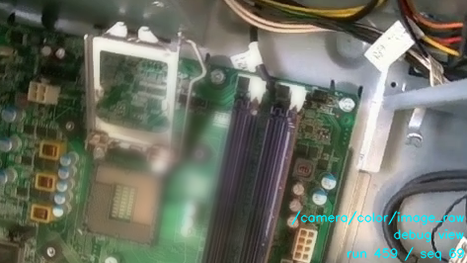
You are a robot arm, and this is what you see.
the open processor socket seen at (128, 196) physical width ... 0.04 m.
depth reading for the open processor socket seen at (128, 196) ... 0.22 m.
